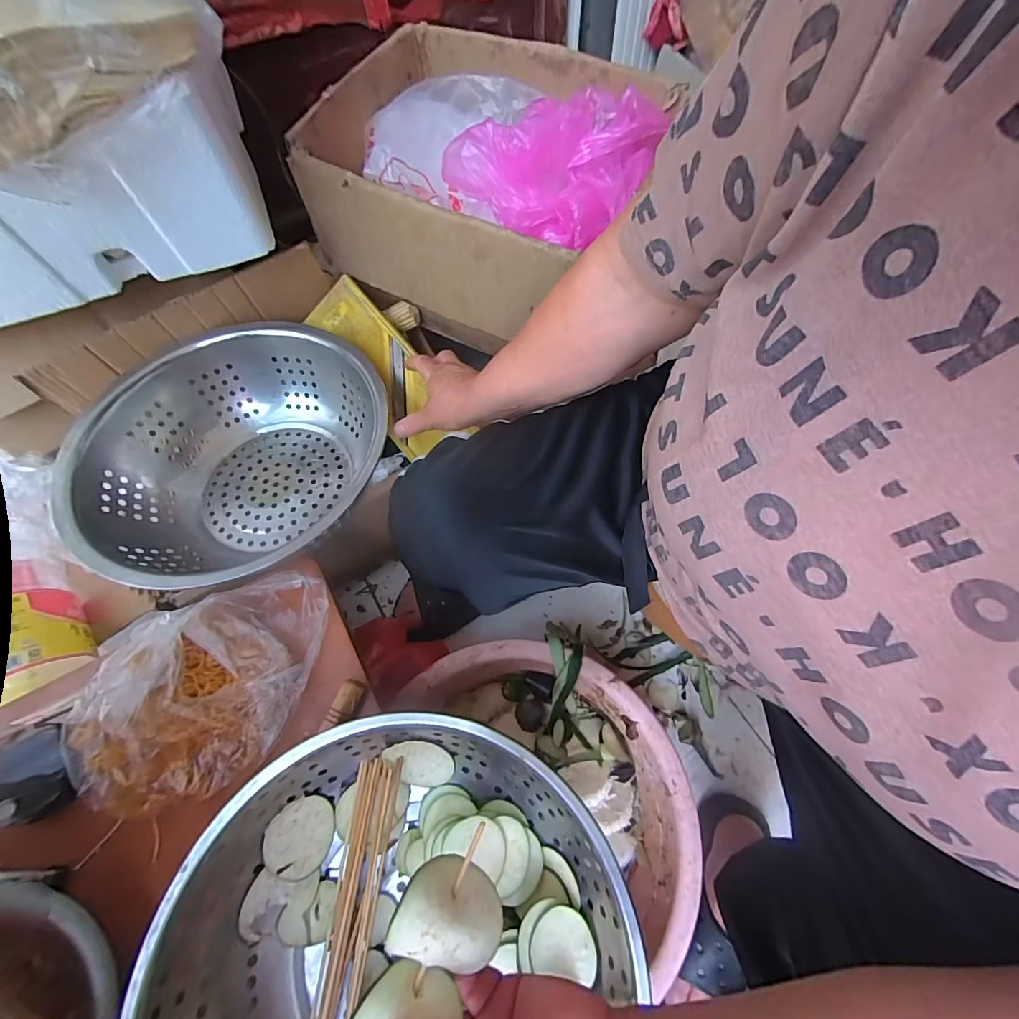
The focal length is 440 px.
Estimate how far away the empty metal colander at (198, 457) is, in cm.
55.4
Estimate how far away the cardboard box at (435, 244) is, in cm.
57.3
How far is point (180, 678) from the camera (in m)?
0.389
